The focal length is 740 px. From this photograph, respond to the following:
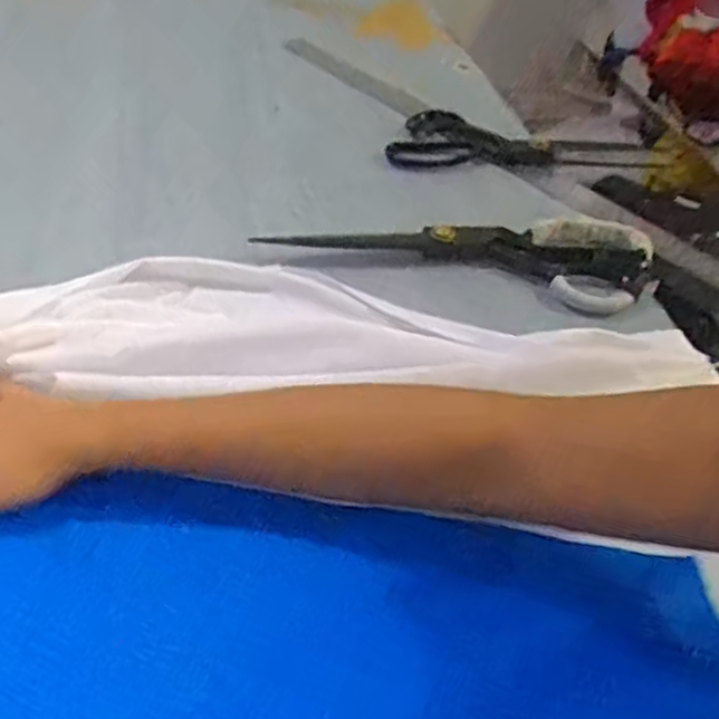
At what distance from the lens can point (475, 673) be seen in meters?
0.360

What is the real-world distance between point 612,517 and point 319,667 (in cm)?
16.3

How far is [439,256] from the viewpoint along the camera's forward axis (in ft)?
1.785

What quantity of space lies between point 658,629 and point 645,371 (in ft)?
0.518

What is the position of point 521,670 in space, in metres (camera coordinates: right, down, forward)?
(0.079, 0.151, 0.357)

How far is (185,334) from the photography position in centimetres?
51.4

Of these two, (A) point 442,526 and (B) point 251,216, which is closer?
(A) point 442,526

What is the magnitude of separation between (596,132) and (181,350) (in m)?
1.321

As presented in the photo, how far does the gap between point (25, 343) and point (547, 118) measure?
1.306 m

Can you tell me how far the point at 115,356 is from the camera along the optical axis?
19.41 inches

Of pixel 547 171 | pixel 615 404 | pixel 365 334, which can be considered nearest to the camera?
pixel 615 404

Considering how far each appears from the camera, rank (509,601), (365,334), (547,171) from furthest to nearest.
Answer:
(547,171) → (365,334) → (509,601)

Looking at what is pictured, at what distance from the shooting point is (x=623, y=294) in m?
0.498

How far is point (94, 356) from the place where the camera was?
0.481 metres

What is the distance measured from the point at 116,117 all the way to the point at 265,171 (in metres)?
0.177

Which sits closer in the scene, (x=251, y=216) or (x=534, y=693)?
(x=534, y=693)

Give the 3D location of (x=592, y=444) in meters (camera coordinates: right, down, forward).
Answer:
(0.109, 0.040, 0.346)

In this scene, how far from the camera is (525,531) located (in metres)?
0.377

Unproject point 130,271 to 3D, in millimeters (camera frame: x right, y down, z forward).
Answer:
(-172, -66, 552)

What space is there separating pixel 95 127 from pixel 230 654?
0.547 meters

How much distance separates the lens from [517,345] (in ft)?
1.519

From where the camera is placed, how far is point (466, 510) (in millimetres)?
382

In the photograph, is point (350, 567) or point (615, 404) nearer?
point (615, 404)
